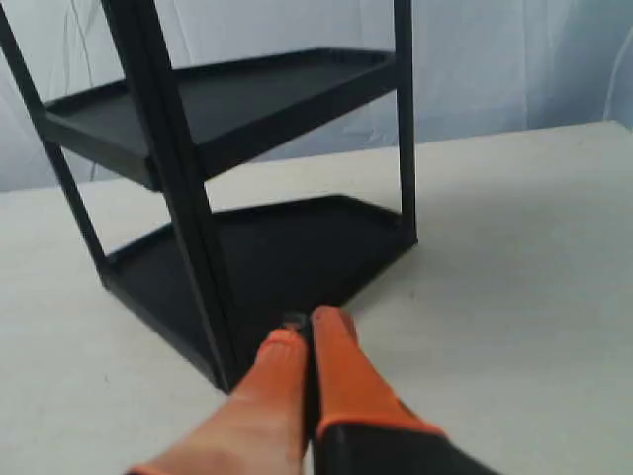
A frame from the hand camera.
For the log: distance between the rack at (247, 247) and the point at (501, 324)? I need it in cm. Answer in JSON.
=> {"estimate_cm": 24.9}
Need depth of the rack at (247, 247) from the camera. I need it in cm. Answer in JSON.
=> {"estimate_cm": 49.3}
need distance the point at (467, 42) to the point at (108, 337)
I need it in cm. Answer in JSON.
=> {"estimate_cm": 54.3}
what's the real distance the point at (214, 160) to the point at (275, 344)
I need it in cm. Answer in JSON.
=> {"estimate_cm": 19.3}
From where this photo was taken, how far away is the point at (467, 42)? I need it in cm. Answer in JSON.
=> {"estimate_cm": 63.5}
